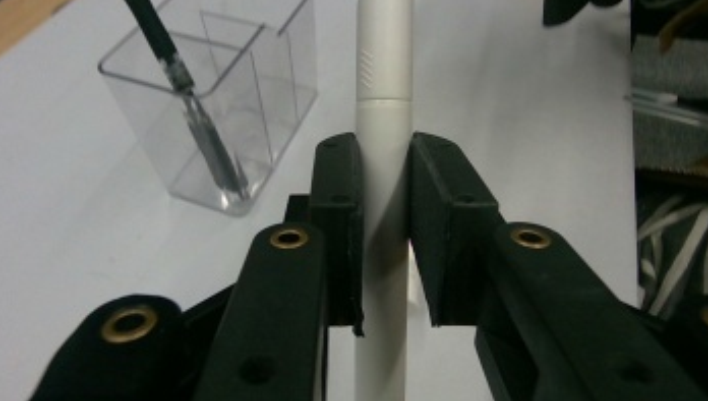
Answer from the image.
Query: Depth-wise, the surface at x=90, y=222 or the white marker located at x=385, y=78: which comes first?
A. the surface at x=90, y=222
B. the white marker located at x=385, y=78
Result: B. the white marker located at x=385, y=78
